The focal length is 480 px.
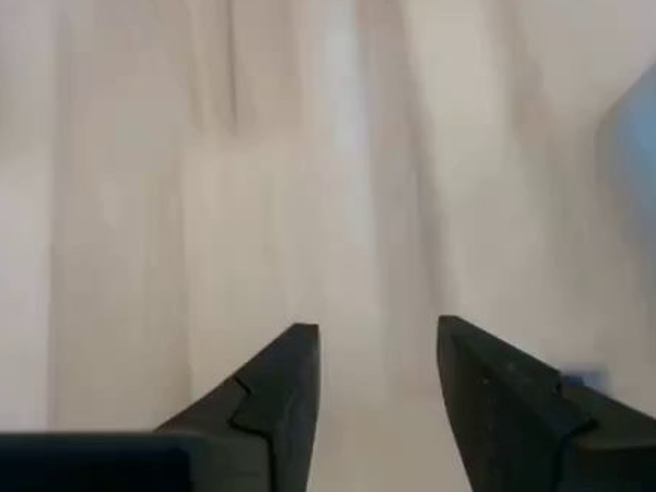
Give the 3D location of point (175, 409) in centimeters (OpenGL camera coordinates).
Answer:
(-4.7, -5.0, -14.8)

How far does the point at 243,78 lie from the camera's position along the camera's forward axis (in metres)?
0.172

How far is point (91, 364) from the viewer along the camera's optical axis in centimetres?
14.8

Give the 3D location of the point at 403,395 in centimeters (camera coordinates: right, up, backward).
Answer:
(2.4, -4.8, -15.5)

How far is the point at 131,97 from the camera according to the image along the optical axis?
166 mm

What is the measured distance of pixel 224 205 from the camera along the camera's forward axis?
0.535ft

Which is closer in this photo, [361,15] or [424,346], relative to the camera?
[424,346]

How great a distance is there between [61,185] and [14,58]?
0.155ft

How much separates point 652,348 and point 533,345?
0.049 m

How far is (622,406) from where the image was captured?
0.214 ft

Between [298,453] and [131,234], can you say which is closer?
[298,453]

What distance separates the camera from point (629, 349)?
0.574ft

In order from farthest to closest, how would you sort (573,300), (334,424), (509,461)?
1. (573,300)
2. (334,424)
3. (509,461)

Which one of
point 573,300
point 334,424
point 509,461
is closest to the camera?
point 509,461

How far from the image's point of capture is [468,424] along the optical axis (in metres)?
0.087

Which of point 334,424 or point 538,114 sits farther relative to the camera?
point 538,114

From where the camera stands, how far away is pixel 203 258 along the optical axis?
0.159 meters

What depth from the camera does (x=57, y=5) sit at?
0.554 feet

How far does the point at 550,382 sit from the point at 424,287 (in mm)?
93

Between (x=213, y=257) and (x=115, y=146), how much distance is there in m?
0.050

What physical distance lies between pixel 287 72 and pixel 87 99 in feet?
0.225

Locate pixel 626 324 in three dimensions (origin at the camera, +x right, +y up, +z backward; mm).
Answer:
(111, -29, -177)

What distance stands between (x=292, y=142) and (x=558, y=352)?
0.120 m
